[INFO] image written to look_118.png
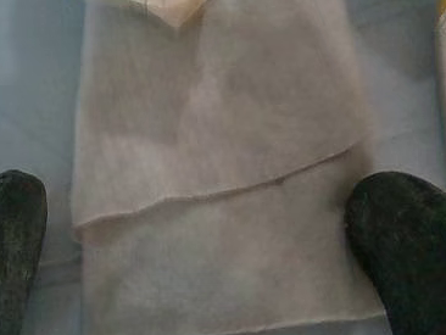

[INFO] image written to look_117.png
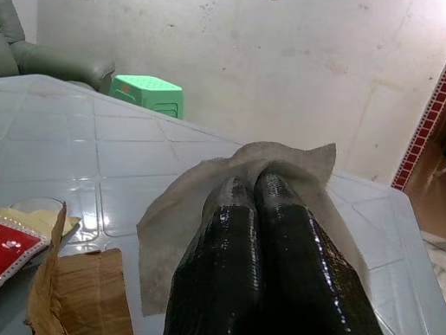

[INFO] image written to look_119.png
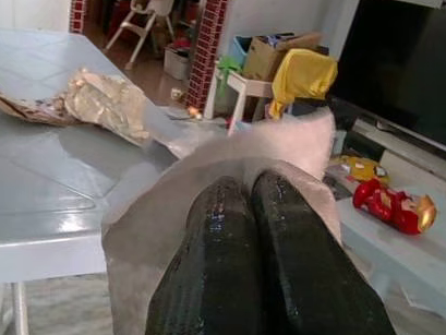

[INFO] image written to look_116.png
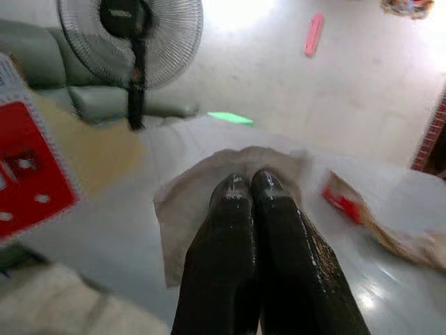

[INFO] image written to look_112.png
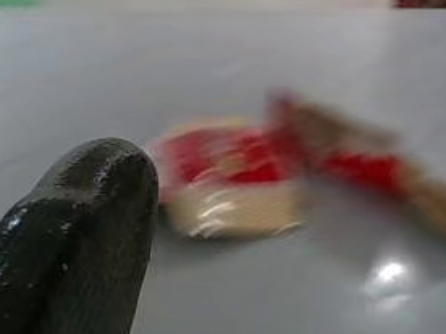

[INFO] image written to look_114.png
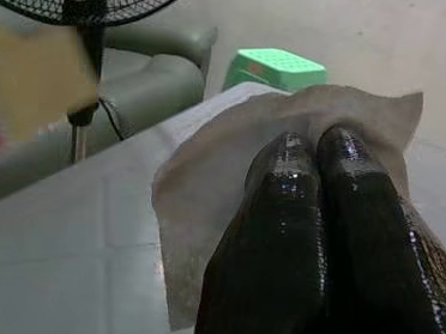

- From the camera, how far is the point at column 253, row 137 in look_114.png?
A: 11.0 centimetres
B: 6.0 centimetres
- A
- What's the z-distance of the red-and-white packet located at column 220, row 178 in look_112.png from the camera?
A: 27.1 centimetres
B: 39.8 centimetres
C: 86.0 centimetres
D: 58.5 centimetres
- B
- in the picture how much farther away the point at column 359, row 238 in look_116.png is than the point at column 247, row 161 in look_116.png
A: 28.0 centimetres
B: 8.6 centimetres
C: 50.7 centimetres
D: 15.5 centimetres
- A
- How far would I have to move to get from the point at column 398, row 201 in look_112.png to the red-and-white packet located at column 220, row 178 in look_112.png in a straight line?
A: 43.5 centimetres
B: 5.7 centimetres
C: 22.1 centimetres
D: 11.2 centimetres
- D
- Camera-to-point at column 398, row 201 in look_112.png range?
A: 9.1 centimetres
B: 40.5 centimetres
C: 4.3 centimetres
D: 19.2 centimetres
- B
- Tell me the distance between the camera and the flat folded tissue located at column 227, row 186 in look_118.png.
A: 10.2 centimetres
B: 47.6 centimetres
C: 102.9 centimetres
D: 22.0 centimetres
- A
